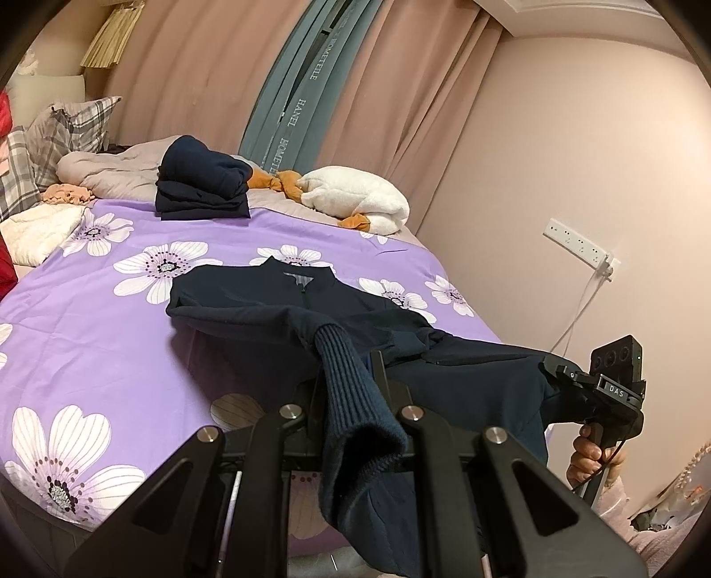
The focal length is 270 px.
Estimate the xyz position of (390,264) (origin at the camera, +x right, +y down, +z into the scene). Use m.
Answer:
(0.123, -0.096, 0.987)

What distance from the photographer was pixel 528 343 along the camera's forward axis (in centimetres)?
104.2

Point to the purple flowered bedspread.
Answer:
(89,320)

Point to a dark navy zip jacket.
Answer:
(284,307)

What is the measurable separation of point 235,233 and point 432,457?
0.80 meters

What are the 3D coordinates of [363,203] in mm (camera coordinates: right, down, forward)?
(26, -337, 1020)

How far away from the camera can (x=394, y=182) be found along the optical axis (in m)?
1.67

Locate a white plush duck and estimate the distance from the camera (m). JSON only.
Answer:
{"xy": [356, 200], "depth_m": 1.021}

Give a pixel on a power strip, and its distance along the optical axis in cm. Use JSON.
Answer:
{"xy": [577, 242], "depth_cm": 87.0}

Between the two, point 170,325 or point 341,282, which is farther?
point 341,282

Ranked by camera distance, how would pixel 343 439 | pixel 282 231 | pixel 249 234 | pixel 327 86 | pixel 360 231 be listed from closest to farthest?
pixel 343 439
pixel 249 234
pixel 282 231
pixel 360 231
pixel 327 86

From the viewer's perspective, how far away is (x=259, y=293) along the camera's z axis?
0.50m

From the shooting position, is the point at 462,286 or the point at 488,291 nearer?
the point at 488,291

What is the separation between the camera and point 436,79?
1.30 metres

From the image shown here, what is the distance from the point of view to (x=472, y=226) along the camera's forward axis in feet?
4.81

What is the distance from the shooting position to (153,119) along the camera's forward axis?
3.186ft

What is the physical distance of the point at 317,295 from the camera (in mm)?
592

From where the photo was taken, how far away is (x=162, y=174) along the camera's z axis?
662mm

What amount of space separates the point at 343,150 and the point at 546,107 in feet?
4.10

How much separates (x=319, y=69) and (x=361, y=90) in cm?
27.3

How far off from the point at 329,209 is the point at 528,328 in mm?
1014
